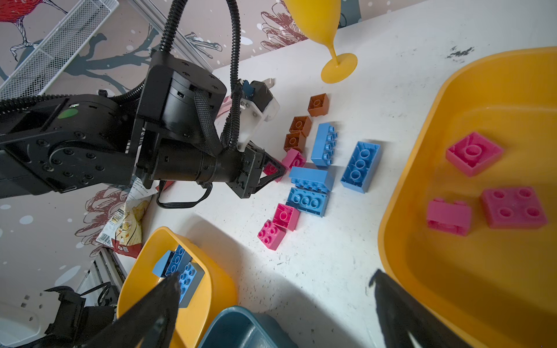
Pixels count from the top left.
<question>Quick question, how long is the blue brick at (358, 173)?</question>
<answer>Estimated 70 mm.</answer>
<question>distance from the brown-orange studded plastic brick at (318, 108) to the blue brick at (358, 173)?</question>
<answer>~148 mm</answer>
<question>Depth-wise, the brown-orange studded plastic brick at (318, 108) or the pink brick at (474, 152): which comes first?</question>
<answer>The pink brick is the nearer one.</answer>
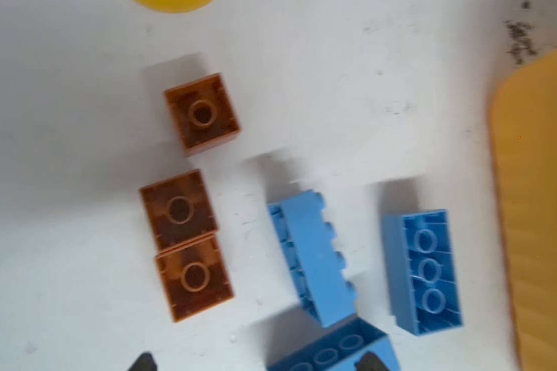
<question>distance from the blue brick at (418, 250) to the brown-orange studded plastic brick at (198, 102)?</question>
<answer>~146 mm</answer>
